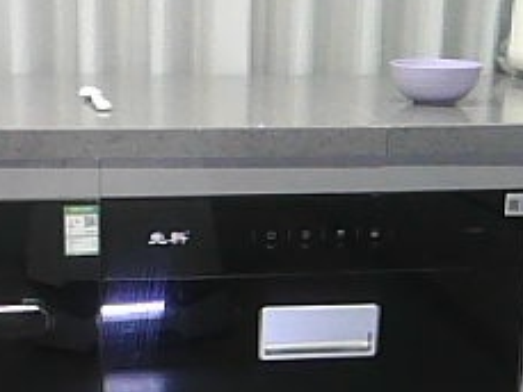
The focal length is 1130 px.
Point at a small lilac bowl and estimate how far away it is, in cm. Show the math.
Position in the image: (425, 78)
Endpoints: (393, 80), (476, 80)
Apparent span = 476 − 393 = 83 px
Physical span ≈ 11.4 cm
Distance from the camera = focal length × physical span ÷ apparent span = 1130 × 11.4 ÷ 83 = 155.2 cm
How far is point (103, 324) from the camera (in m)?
1.448
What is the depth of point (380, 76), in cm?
203.0
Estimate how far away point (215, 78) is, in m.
1.889
